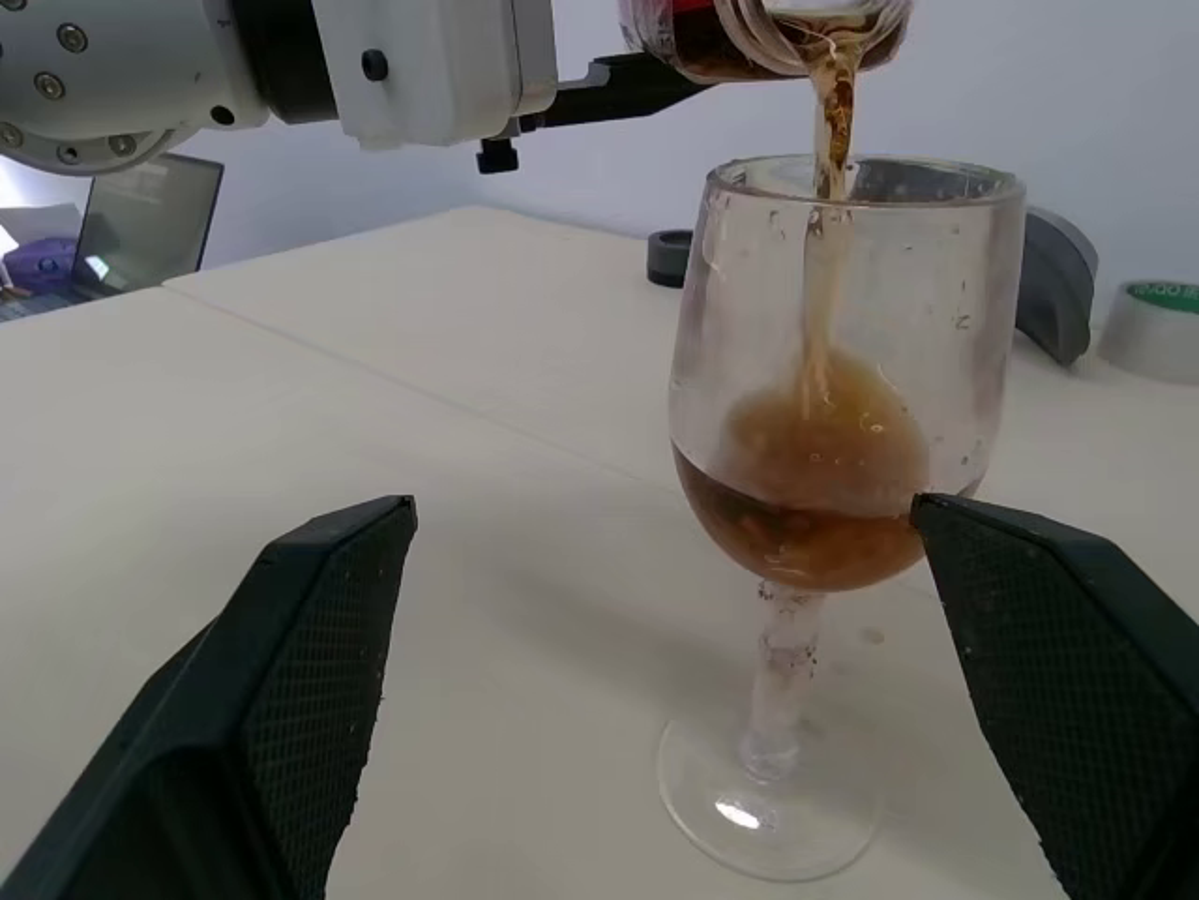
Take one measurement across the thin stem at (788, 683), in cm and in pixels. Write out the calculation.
Real size ≈ 1.5 cm
Edges: (756, 680), (808, 686)
Size in the image = √((808 − 756)² + (686 − 680)²) = 52 px
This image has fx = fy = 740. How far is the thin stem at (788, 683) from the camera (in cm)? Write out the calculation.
Distance = focal length × real size ÷ size in the image = 740 × 1.5 ÷ 52 = 21.3 cm
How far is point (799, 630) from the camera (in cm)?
19.3
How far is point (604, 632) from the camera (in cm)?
28.2
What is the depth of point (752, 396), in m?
0.145
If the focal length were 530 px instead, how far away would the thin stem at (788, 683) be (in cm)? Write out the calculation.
Distance = focal length × real size ÷ size in the image = 530 × 1.5 ÷ 52 = 15.3 cm
